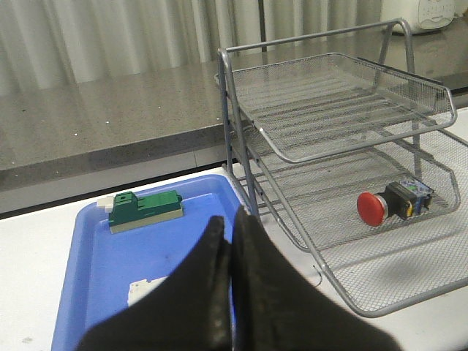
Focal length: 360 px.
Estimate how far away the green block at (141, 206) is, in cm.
57.9
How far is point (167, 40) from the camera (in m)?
1.238
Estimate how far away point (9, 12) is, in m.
1.096
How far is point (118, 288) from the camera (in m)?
0.481
